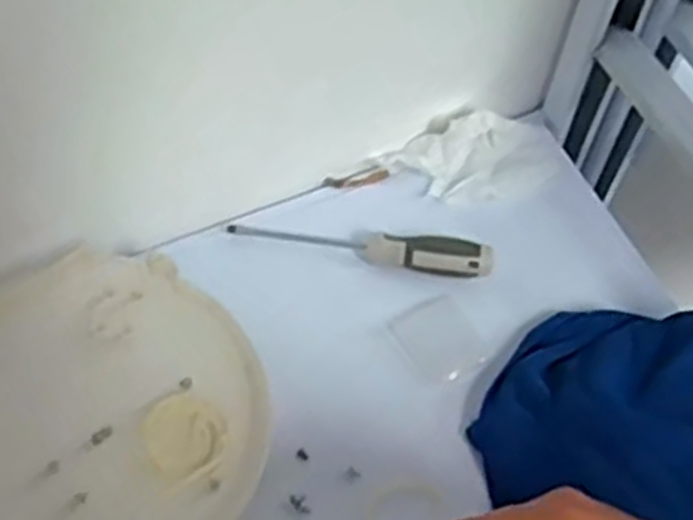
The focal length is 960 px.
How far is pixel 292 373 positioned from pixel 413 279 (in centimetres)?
11.5

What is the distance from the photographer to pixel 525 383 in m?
0.62

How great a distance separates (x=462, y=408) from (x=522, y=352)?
0.06 m

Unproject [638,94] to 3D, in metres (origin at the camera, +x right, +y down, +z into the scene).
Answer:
(0.209, -0.119, 0.682)

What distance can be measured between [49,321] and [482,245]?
0.962ft

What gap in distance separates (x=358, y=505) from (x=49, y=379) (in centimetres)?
20.4

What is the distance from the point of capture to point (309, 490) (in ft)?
1.96

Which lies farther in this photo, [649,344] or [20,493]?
[649,344]

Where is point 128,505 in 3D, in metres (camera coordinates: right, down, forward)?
(-0.125, 0.142, 0.555)

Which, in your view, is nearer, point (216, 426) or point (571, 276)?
point (216, 426)

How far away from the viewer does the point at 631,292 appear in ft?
2.30

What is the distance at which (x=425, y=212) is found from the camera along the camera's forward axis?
0.72m

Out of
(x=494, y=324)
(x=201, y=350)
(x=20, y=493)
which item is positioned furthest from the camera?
(x=494, y=324)

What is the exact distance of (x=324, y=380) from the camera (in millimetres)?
635

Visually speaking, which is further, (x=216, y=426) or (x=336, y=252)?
(x=336, y=252)

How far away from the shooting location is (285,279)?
0.66 m

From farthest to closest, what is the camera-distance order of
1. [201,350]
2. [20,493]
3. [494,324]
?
[494,324], [201,350], [20,493]

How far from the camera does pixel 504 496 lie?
598mm

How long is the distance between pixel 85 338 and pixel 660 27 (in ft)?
1.51

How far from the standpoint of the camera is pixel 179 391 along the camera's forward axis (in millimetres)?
596

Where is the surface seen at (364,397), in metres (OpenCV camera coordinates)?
(0.012, 0.091, 0.635)

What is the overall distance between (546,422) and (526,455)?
0.94 inches

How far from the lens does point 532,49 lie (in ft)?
2.45
